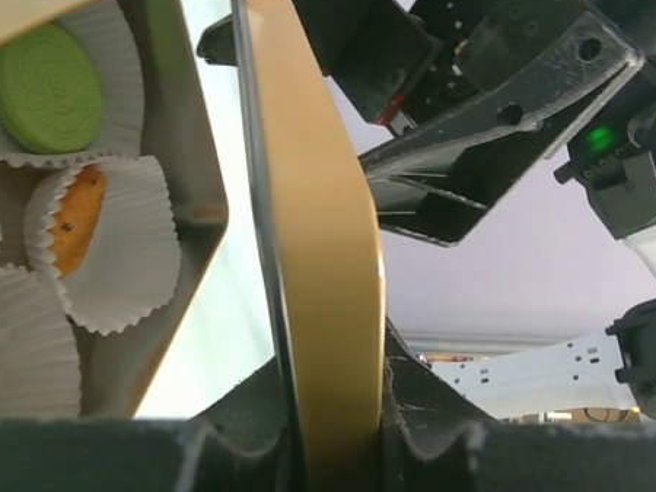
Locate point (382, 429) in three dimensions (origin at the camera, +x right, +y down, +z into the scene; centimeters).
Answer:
(0.7, 2.4, 7.4)

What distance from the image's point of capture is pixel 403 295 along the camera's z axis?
3.105 feet

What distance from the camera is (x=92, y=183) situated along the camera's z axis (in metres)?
0.202

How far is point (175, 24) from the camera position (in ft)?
0.720

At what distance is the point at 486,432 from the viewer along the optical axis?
3.4 centimetres

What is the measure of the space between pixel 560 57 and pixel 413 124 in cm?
9.0

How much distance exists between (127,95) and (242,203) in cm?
20.7

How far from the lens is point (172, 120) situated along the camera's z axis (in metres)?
0.241

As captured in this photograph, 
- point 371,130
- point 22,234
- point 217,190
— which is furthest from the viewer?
point 371,130

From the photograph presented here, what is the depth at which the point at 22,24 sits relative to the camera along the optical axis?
0.136 m

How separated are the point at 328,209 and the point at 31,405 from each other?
15.8 centimetres

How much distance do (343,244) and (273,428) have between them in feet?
0.089

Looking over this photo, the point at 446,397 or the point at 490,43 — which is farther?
the point at 490,43

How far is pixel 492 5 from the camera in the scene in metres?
0.246

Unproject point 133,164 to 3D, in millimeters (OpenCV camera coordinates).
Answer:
(-76, -32, 227)

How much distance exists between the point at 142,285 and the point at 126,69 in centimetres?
8.5

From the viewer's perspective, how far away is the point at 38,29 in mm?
194

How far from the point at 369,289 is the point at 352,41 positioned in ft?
0.776

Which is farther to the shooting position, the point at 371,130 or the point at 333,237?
the point at 371,130

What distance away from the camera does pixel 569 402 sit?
51.4 cm

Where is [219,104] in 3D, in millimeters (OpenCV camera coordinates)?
(-73, -95, 386)

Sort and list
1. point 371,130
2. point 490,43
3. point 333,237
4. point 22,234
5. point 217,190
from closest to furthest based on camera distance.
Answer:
point 333,237, point 22,234, point 490,43, point 217,190, point 371,130

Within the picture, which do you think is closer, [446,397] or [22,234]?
[446,397]
